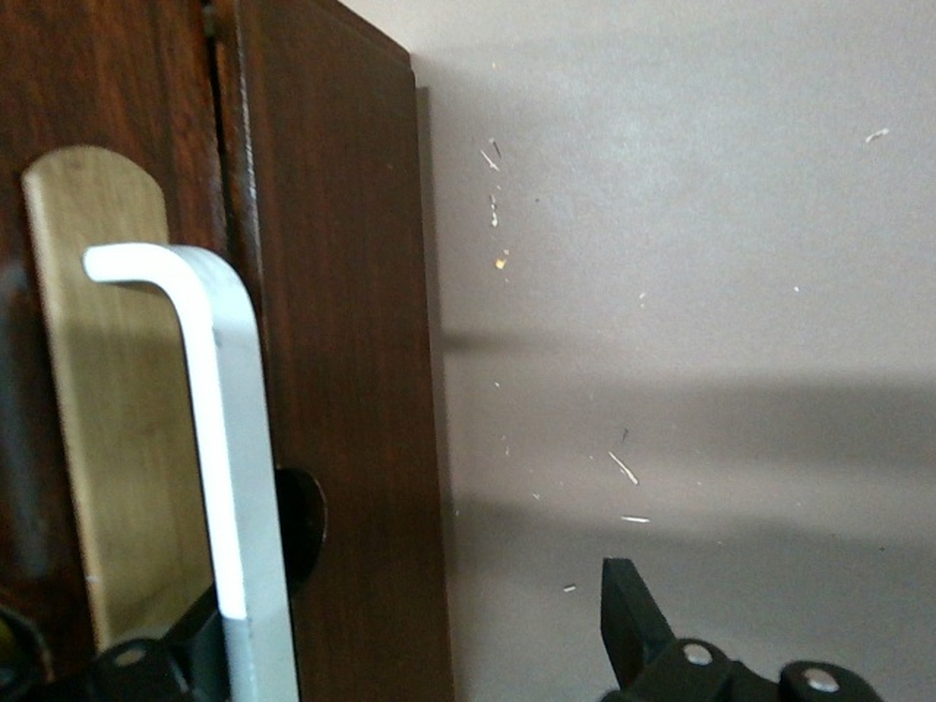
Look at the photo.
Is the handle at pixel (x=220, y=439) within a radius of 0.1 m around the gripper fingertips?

Yes

